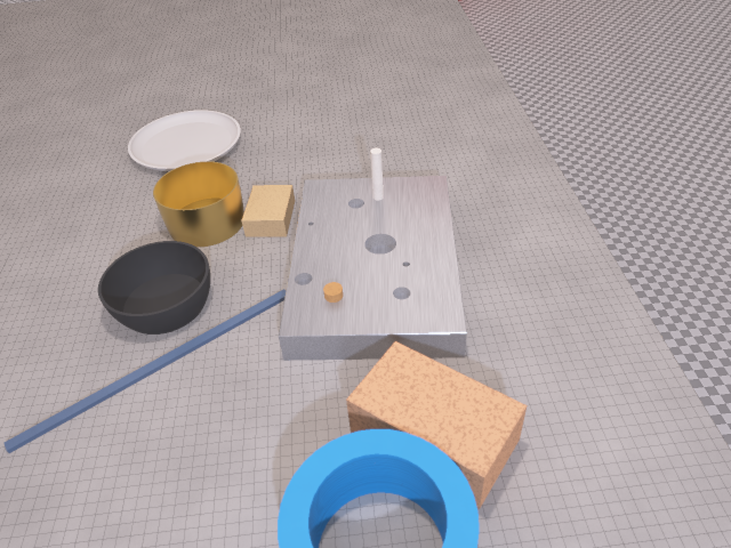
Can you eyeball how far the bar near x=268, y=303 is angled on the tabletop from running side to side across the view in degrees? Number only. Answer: 38
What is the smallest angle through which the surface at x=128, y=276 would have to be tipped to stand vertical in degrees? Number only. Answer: 18
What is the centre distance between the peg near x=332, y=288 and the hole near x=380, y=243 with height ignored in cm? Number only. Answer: 7.3
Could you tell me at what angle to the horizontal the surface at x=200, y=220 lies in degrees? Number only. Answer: 89
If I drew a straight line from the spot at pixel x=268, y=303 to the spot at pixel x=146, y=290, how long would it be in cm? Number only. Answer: 11.4
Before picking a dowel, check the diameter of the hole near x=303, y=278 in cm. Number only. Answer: 1.5
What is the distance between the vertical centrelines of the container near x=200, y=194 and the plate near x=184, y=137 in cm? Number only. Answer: 15.7
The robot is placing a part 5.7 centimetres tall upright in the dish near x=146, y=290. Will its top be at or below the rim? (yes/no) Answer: No.
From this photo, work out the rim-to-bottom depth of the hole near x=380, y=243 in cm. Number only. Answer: 1.4
